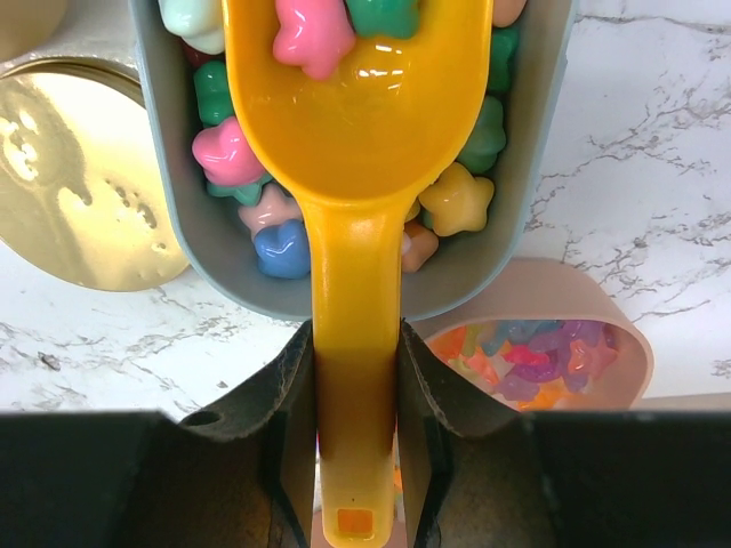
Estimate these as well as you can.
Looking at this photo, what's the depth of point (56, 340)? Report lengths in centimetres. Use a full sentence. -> The depth of point (56, 340) is 20.7 cm.
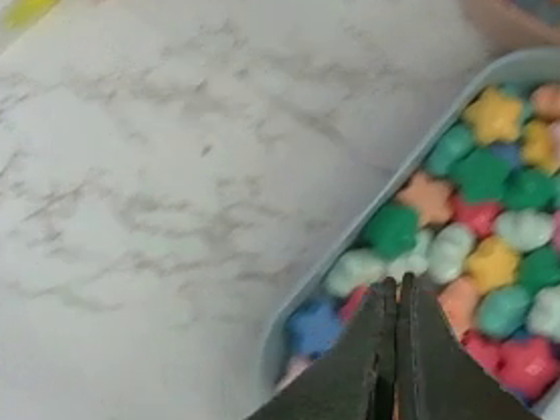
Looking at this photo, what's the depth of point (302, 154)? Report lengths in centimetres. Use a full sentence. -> The depth of point (302, 154) is 34.9 cm.
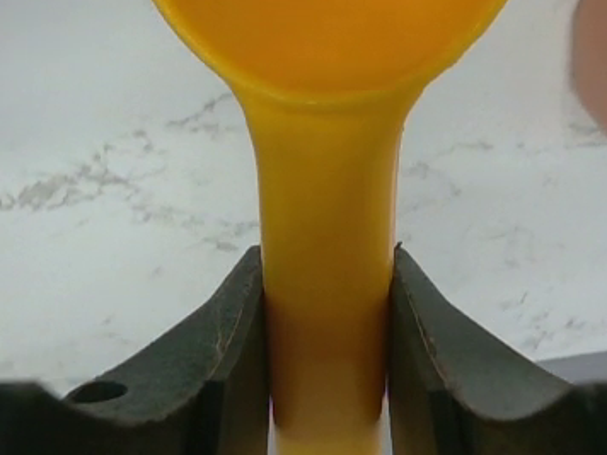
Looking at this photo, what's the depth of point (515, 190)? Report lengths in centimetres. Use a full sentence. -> The depth of point (515, 190) is 36.9 cm.
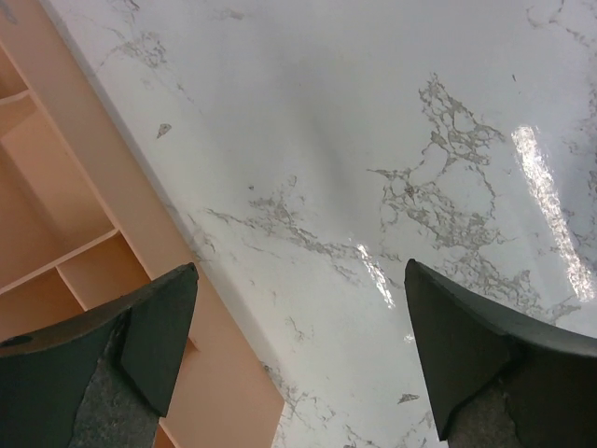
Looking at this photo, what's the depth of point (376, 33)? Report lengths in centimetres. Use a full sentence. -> The depth of point (376, 33) is 17.9 cm.
